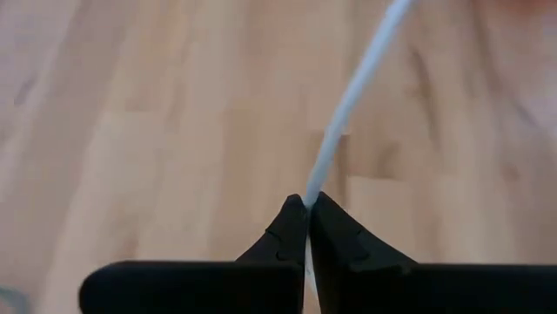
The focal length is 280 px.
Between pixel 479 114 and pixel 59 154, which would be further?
pixel 479 114

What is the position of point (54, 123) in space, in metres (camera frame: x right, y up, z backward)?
(-0.152, 0.024, -0.188)

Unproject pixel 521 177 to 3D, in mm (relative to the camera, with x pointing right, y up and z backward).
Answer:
(183, -13, -211)

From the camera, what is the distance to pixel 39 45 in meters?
0.206

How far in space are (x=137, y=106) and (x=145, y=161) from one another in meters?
0.042

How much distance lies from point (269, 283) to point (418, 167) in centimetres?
19.9

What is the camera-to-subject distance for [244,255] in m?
0.062

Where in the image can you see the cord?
(348, 105)

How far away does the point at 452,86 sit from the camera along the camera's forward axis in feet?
0.764

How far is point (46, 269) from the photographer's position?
0.159m

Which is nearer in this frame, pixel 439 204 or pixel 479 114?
pixel 439 204

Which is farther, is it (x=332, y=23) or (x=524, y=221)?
(x=332, y=23)

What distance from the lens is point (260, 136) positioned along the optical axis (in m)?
0.200

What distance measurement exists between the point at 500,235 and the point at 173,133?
23.8 cm

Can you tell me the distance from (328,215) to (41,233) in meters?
0.178

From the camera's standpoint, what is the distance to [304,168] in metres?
0.196

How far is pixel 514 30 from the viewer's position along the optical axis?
26.2 centimetres

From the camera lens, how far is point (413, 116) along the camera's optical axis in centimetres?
21.9
